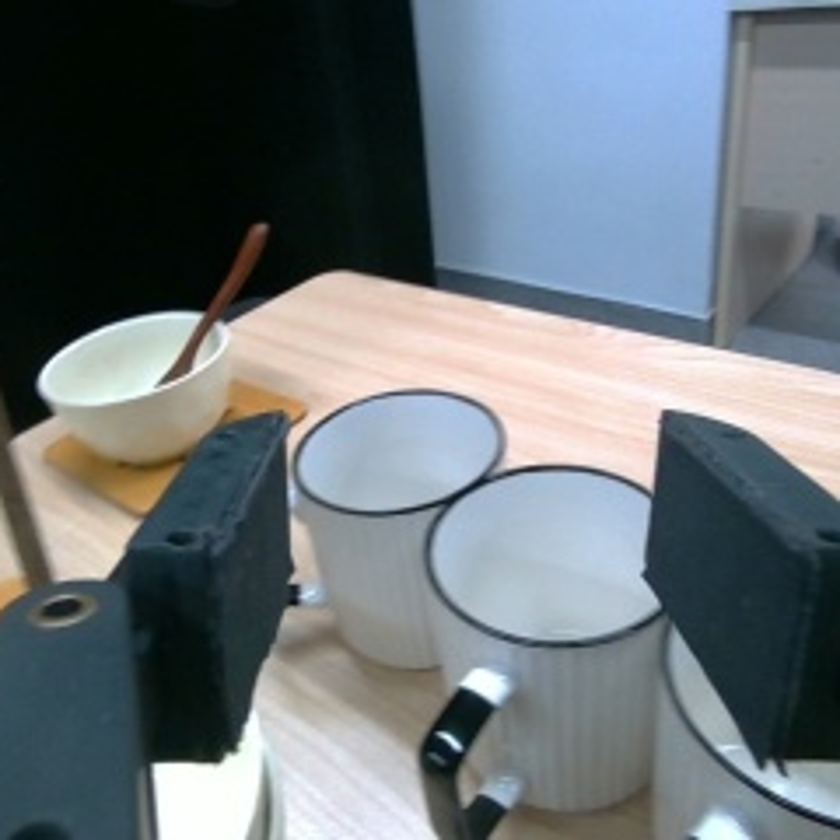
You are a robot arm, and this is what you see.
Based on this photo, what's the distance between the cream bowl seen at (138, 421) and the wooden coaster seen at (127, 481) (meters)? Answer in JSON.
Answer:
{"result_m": 0.055}
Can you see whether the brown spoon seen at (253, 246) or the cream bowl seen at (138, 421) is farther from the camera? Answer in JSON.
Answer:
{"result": "brown spoon"}
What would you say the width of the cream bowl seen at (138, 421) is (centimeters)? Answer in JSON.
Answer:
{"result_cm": 11.9}
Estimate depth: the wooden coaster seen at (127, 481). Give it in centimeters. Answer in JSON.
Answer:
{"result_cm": 48.6}
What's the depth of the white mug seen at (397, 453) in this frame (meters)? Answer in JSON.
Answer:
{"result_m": 0.356}
